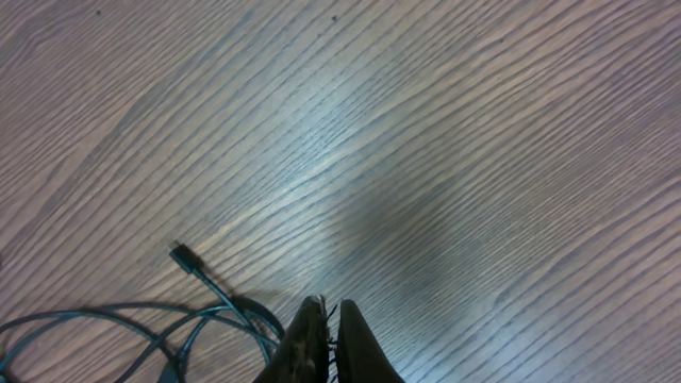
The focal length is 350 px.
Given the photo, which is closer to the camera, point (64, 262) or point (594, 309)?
point (594, 309)

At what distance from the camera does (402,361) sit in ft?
0.865

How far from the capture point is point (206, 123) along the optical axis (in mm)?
263

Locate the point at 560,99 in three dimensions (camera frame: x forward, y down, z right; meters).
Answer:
(0.248, -0.065, 0.161)

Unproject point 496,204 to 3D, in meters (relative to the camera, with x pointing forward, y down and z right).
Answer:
(0.254, 0.011, 0.117)

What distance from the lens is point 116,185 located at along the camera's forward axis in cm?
27.0

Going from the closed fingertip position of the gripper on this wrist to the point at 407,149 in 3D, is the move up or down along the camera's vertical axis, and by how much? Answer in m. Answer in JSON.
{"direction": "up", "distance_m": 0.065}

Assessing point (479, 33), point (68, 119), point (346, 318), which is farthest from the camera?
point (68, 119)

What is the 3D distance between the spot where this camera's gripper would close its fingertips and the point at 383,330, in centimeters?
18.7

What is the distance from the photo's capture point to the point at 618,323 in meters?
0.253

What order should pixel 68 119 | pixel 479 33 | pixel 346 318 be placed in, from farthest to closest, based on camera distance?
pixel 68 119, pixel 479 33, pixel 346 318

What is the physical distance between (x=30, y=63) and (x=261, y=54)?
7.25 inches

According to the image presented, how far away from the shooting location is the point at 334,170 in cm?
25.9

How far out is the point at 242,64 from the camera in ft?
0.851

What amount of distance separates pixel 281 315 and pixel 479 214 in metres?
0.169

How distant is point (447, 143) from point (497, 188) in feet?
0.164

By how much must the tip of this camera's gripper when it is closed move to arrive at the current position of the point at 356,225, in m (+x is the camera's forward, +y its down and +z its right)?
(0.166, -0.008, 0.015)

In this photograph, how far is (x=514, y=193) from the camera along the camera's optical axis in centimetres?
25.3

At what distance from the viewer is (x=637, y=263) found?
0.819ft

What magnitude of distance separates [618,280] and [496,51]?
19.0 centimetres

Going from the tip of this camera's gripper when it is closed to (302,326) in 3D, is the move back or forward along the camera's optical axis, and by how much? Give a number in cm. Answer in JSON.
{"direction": "back", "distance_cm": 2.0}

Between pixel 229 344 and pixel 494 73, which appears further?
pixel 229 344

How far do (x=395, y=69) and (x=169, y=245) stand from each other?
219mm

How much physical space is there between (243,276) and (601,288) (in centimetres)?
26.9

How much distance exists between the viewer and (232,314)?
26.9 centimetres

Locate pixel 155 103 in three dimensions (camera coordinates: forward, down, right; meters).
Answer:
(0.265, -0.066, -0.140)

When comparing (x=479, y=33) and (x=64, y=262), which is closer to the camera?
(x=479, y=33)
